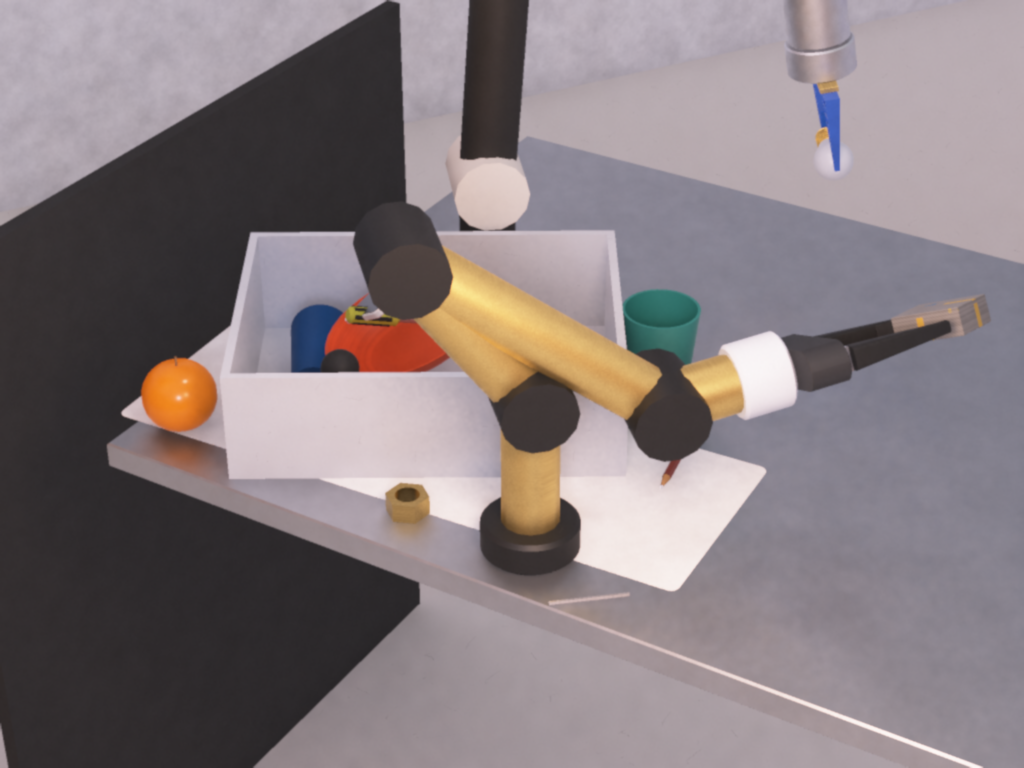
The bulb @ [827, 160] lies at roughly 234 cm from the camera.
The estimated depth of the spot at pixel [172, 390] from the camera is 210 cm.
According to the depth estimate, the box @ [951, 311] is 190 cm from the camera.
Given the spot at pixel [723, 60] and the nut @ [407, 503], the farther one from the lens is the spot at pixel [723, 60].
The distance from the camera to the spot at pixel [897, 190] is 453 cm.
